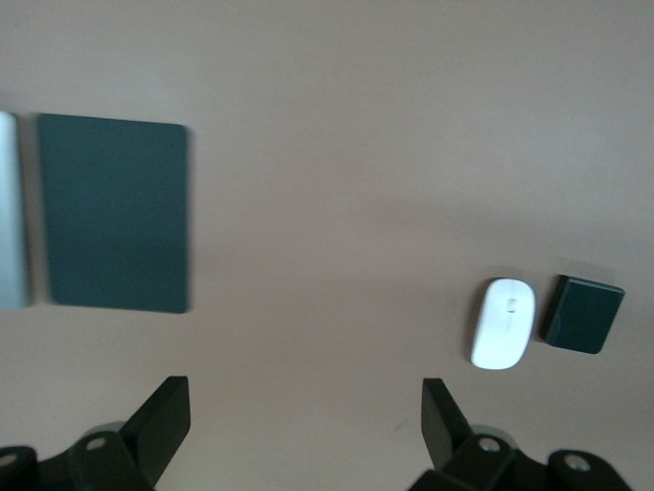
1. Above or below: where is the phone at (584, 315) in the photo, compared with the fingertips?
above
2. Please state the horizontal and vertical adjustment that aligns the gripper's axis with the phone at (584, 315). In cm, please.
30.5 to the right, then 4.0 down
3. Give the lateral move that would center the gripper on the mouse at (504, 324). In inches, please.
8.1 to the right
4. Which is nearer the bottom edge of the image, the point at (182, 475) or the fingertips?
the point at (182, 475)
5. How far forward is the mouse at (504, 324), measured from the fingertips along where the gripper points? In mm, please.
279
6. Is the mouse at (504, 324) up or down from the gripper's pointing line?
down
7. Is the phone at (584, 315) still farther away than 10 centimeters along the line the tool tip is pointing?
yes
